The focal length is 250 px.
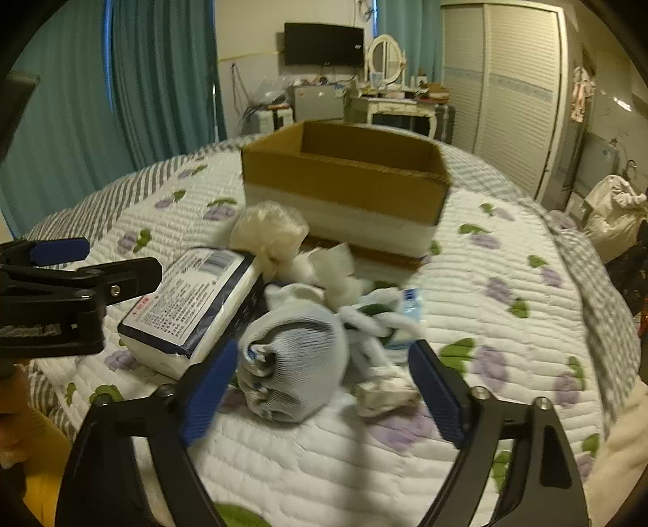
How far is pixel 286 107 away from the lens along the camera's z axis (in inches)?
59.06

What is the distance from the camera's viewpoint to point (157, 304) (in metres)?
0.151

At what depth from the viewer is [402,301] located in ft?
0.586

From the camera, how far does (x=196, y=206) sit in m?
0.354

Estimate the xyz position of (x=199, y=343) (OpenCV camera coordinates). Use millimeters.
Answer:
(-76, 44, 135)

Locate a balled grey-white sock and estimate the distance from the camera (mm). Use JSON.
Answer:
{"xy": [295, 364], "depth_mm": 115}

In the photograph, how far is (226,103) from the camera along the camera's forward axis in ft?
5.294

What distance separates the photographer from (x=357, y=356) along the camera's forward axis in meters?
0.167

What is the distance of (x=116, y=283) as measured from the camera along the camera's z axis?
0.251 feet

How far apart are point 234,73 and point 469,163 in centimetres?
199.4

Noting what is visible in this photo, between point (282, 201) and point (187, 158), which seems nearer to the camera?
point (282, 201)

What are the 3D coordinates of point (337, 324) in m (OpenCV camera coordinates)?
(0.008, 0.028, 0.133)

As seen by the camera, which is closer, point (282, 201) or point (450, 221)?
point (282, 201)

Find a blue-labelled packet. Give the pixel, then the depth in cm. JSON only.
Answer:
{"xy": [408, 307], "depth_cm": 18.0}

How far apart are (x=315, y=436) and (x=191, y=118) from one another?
2338 mm

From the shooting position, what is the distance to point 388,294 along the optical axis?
0.174 metres

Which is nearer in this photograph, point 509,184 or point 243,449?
point 243,449

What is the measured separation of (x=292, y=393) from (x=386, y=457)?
0.071 m

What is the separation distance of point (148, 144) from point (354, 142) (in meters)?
2.149
